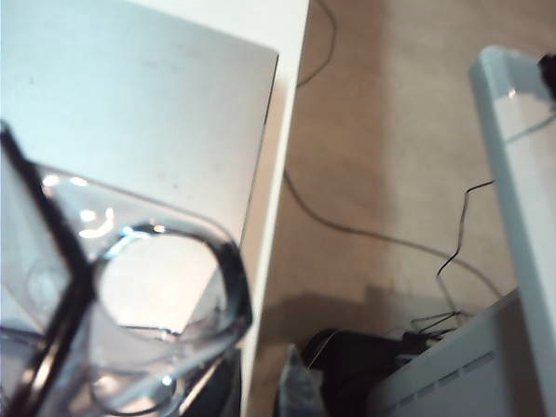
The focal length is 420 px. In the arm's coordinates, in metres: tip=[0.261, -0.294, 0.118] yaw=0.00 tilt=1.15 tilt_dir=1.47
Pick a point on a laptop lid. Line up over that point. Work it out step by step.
Laptop lid: pixel (140, 90)
Going straight down, the gripper lands at: (233, 414)
Offset right in the image ≈ -0.066 m
Offset up in the image ≈ 0.144 m
Image right, in the arm's axes = (cos(yaw), sin(yaw)) = (cos(0.00), sin(0.00)) = (1.000, 0.000)
Image up, in the arm's axes = (-sin(yaw), cos(yaw)) = (0.000, 1.000)
Move = offset right × image right + offset up × image up = -0.066 × (1.000, 0.000) + 0.144 × (0.000, 1.000) = (-0.066, 0.144) m
Goal = tip + move = (0.261, -0.294) + (-0.066, 0.144) = (0.195, -0.150) m
Length of the move = √((-0.066)² + 0.144²) = 0.158 m
Lined up before the move (within 0.02 m)? 0.158 ≥ 0.02, so no
